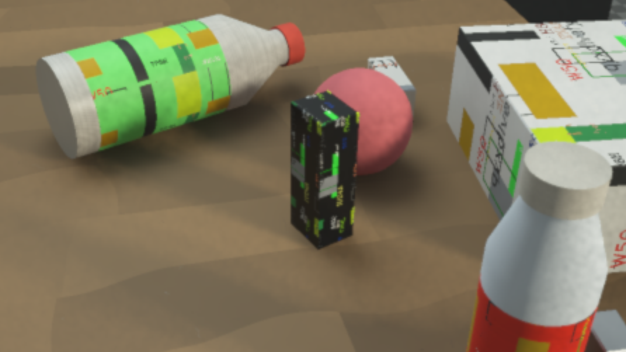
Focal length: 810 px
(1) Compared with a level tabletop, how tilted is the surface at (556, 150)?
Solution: Around 0°.
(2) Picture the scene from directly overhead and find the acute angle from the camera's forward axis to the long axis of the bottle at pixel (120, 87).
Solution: Around 55°.
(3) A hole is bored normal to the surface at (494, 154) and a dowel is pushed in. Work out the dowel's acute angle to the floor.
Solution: Around 0°.
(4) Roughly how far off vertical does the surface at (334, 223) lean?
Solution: Around 0°.
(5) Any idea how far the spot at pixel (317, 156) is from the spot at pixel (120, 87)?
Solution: Around 15.2 centimeters.
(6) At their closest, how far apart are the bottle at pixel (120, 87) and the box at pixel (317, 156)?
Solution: Around 11.2 centimeters.
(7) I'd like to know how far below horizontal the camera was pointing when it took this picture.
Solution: Around 35°.
